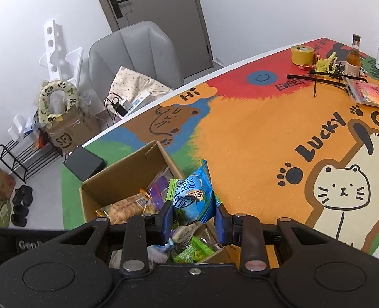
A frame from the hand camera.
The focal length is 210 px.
Compare the depth of the cardboard box seen at column 122, row 178 and the blue snack packet seen at column 194, row 197. Which is farther? the cardboard box
Compare the depth of the surface at column 275, row 42 and the surface at column 344, row 200. Which is farther? the surface at column 275, row 42
Compare the depth of the surface at column 126, row 193 and the surface at column 236, row 82. Which is farther? the surface at column 236, row 82
Compare the depth of the surface at column 221, row 93 and the surface at column 202, row 133. Which is farther? the surface at column 221, row 93
is the surface at column 231, row 188 closer than 63 centimeters to the camera yep
